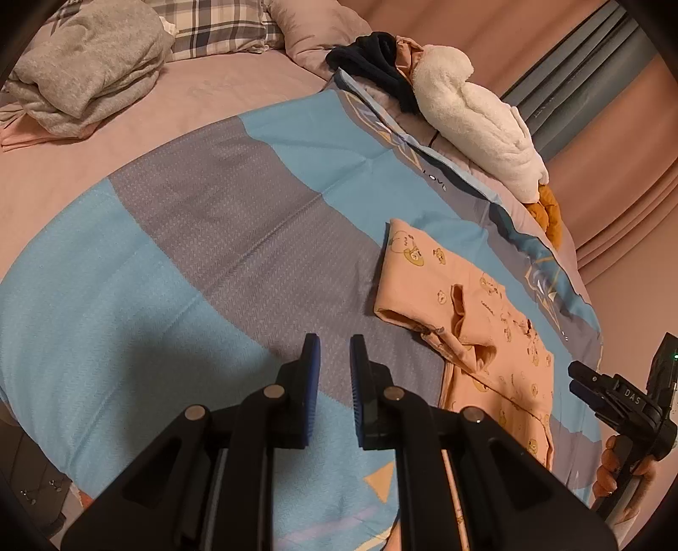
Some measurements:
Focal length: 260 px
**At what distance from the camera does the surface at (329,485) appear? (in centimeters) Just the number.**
13.1

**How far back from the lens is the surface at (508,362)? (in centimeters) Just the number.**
30.1

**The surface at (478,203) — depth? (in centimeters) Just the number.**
51.3

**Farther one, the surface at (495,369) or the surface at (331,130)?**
surface at (331,130)

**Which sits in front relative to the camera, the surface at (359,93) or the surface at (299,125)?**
surface at (299,125)

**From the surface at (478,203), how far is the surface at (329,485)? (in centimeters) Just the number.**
58.5

